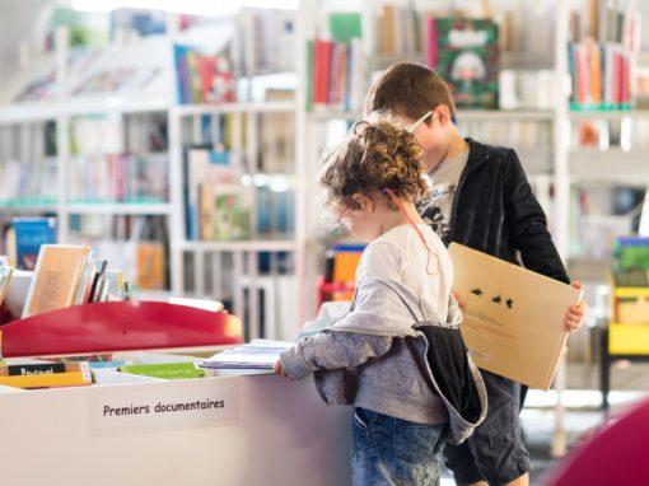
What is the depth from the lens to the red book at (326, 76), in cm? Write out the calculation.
Edges: (327, 41), (323, 103)
Actual size across the view ~ 28.4 cm
Apparent size = sqrt((327 - 323)**2 + (103 - 41)**2) = 62 px
Focal length ~ 1100 px
Distance = focal length * actual size / apparent size = 1100 * 28.4 / 62 = 503.9 cm
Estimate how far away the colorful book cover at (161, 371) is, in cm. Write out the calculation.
Edges: (121, 372), (203, 369)
Actual size across the view ~ 16.1 cm
Apparent size = sqrt((203 - 121)**2 + (372 - 369)**2) = 82 px
Distance = focal length * actual size / apparent size = 1100 * 16.1 / 82 = 216.0 cm
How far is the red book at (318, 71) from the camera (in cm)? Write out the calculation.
Edges: (318, 39), (317, 103)
Actual size across the view ~ 28.8 cm
Apparent size = sqrt((318 - 317)**2 + (103 - 39)**2) = 64 px
Distance = focal length * actual size / apparent size = 1100 * 28.8 / 64 = 495.0 cm
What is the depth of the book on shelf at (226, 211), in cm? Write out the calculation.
Edges: (224, 182), (224, 240)
Actual size across the view ~ 27.0 cm
Apparent size = 240 - 182 = 58 px
Distance = focal length * actual size / apparent size = 1100 * 27.0 / 58 = 512.1 cm
